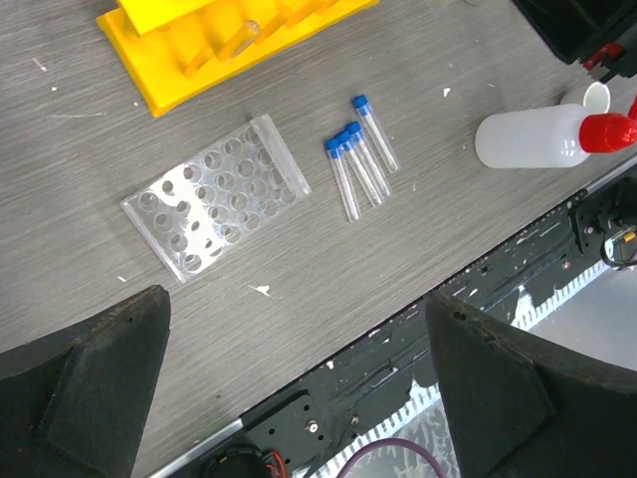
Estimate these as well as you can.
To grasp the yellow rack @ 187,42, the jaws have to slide left.
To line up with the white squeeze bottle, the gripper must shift right.
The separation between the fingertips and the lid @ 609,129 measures 35.2 centimetres.
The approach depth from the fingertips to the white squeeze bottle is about 24.6 centimetres.
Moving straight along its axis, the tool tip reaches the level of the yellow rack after 24.4 centimetres.
